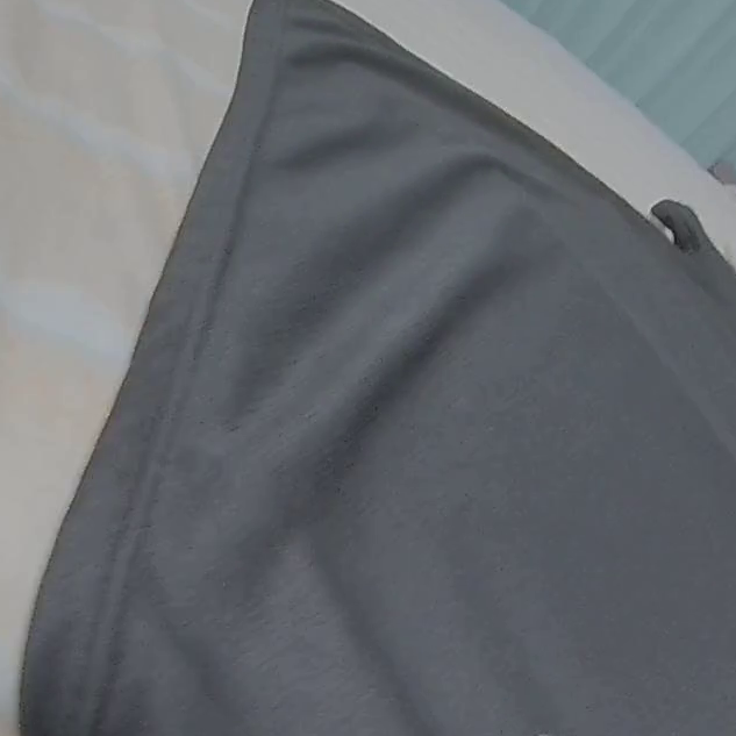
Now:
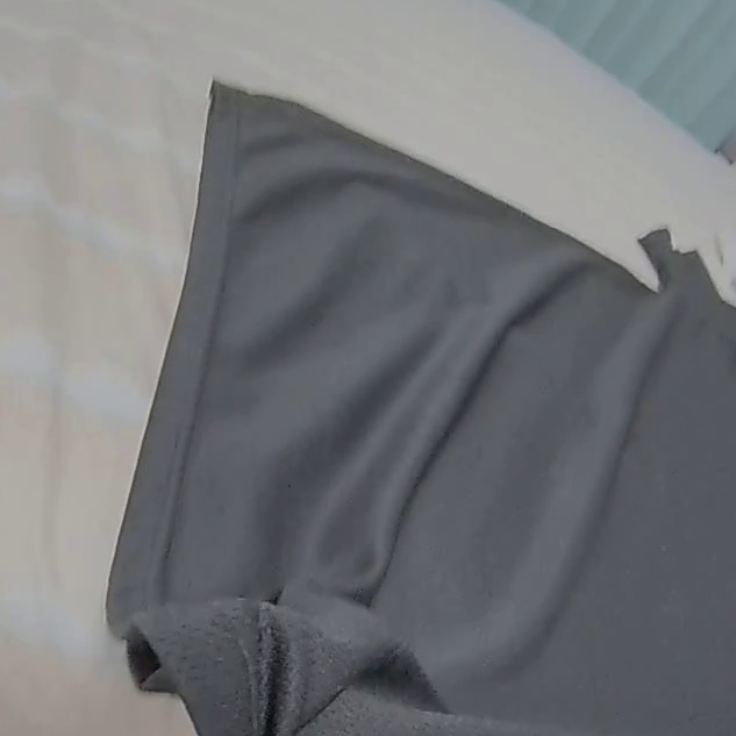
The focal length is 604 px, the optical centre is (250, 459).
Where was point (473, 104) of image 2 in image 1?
[494, 78]
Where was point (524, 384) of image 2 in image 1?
[586, 365]
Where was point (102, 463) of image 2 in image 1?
[55, 416]
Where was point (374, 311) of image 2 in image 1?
[420, 257]
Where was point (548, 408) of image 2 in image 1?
[611, 396]
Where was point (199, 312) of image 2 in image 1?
[203, 227]
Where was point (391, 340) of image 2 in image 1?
[441, 293]
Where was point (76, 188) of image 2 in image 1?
[49, 76]
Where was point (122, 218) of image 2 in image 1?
[106, 113]
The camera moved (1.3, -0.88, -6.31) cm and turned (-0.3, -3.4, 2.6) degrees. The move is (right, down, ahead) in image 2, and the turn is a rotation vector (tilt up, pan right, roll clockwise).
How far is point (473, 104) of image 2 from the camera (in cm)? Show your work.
In image 1: (494, 78)
Lens distortion: too large to triangulate
Depth ≈ 50.0 cm
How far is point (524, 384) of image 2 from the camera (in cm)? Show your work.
In image 1: (586, 365)
Lens distortion: too large to triangulate
Depth ≈ 27.9 cm
